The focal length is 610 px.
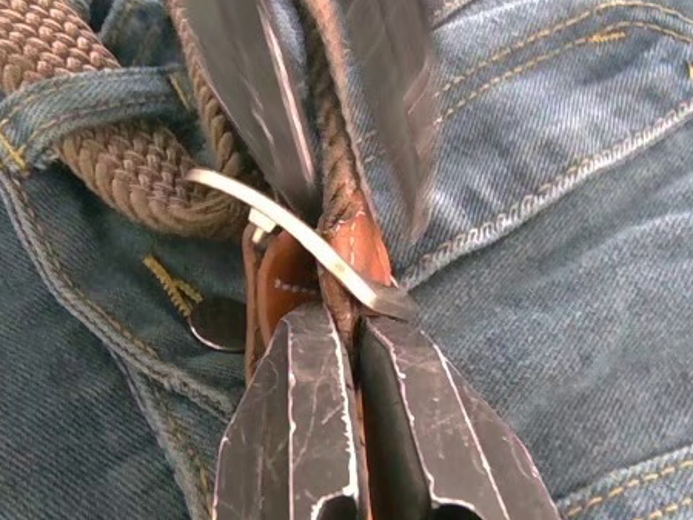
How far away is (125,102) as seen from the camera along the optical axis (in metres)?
0.129

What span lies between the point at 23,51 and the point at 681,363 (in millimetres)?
156

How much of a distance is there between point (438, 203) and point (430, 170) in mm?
31

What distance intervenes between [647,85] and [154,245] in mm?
130

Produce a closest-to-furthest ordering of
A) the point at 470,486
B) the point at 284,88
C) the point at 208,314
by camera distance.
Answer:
1. the point at 470,486
2. the point at 284,88
3. the point at 208,314

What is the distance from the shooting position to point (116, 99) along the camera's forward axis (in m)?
0.128

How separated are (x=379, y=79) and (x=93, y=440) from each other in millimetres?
90

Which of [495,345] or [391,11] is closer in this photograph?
[391,11]

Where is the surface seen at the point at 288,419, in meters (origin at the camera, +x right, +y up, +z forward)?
(-0.006, -0.017, 0.066)

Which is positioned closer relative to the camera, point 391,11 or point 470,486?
point 470,486

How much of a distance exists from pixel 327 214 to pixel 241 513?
0.194ft

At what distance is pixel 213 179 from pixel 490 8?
105 millimetres

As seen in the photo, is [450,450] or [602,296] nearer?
[450,450]

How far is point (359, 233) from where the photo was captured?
10.6 cm

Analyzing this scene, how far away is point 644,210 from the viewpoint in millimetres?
147

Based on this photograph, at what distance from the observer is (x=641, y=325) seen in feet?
0.444

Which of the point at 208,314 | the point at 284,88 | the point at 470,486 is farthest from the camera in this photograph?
the point at 208,314

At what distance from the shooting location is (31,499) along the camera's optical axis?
0.372ft

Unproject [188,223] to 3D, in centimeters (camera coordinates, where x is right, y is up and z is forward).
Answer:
(-3.2, 0.7, 12.3)

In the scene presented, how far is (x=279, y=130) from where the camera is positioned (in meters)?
0.100

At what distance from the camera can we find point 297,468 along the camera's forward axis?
0.198ft

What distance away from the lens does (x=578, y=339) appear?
0.132 metres

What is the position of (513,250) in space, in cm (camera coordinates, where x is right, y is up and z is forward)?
(3.8, 0.2, 14.0)
